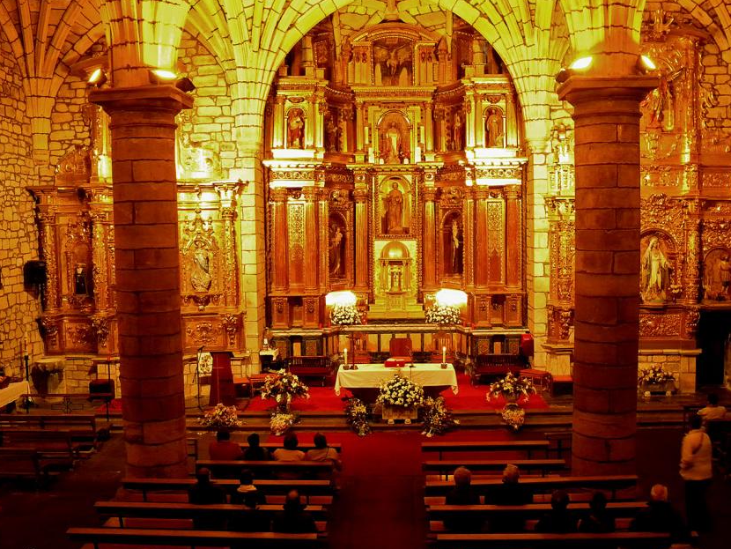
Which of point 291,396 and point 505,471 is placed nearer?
point 505,471

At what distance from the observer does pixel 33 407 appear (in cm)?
1655

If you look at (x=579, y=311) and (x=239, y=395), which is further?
(x=239, y=395)

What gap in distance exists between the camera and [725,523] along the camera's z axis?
917cm

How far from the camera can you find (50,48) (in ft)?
55.9

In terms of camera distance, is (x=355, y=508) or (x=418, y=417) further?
(x=418, y=417)

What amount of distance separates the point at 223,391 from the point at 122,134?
7.46 meters

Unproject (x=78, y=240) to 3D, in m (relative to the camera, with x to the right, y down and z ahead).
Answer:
(-7.26, -0.88, 17.81)

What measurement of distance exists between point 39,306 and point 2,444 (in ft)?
21.4

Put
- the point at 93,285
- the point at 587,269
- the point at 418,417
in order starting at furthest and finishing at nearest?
the point at 93,285 → the point at 418,417 → the point at 587,269

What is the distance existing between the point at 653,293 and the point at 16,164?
1566 cm

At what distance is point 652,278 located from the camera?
53.5 ft

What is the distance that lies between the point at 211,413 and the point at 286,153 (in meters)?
7.30

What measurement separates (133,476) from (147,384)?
4.29 ft

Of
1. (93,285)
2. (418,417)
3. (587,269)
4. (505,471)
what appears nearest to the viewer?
(505,471)

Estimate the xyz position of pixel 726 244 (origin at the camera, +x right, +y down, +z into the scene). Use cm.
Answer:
(860, -71, 1605)

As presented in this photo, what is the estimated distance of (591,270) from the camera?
9350mm

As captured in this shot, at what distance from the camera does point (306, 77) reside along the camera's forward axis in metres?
18.0

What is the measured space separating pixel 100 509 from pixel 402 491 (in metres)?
4.39

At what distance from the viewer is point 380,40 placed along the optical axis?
62.4 ft

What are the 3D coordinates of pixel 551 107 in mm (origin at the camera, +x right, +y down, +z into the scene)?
(4709, -4206, 17084)

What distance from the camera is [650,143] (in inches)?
643

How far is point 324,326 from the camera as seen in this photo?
61.4 feet
